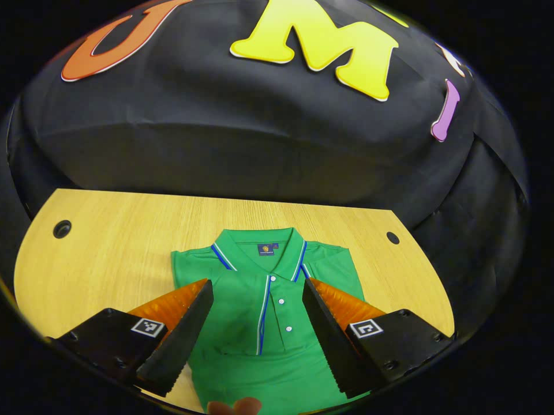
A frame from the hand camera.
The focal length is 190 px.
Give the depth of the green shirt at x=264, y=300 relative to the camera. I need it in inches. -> 9.3 in.
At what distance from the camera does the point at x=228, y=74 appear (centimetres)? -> 21.8 cm.
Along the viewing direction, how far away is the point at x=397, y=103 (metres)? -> 0.300 m.
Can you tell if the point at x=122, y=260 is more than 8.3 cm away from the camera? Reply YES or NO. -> YES.
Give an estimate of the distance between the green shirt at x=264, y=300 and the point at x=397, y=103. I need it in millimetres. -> 538 mm.
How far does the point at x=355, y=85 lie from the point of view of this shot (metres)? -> 0.264 m.
